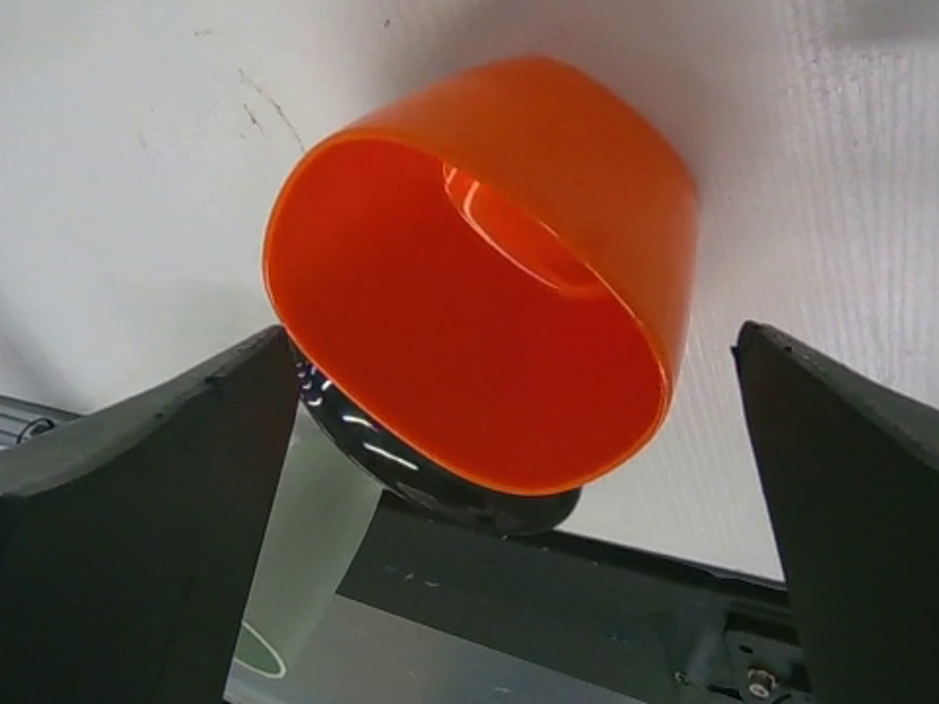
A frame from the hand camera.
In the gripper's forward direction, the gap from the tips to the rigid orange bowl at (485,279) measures eight centimetres.
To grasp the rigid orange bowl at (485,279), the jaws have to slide left.
